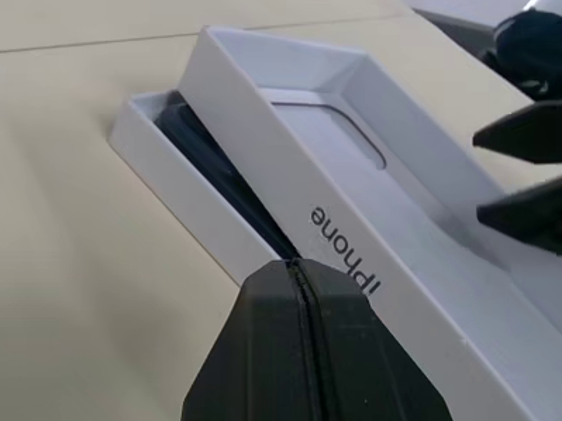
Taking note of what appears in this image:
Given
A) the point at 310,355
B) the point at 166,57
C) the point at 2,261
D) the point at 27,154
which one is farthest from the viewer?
the point at 166,57

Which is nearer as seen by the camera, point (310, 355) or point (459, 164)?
point (310, 355)

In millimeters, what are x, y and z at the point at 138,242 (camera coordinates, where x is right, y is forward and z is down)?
(-44, 169, 10)

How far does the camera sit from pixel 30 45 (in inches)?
8.33

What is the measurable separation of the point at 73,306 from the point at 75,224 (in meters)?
0.030

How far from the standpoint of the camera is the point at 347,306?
0.076 metres

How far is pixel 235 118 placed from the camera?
0.622ft

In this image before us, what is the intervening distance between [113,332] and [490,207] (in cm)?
14.7

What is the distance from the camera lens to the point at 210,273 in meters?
0.176

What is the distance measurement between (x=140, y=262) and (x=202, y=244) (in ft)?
0.081

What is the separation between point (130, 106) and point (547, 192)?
0.144 meters

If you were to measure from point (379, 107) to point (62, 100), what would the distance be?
0.509 feet

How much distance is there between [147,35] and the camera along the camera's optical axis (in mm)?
266

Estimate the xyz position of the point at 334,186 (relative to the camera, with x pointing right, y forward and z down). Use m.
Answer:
(0.015, 0.163, -0.007)

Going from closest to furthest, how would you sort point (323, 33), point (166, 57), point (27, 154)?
point (27, 154), point (166, 57), point (323, 33)

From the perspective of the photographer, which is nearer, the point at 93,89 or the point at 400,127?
the point at 93,89

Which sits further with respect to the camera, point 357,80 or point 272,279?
point 357,80

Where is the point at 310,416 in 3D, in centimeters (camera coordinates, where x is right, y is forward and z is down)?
(0.3, 6.0, 2.3)

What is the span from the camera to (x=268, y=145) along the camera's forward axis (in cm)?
18.2

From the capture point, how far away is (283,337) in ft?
0.231

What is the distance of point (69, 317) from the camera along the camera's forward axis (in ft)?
0.448

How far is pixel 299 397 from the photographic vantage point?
0.062m
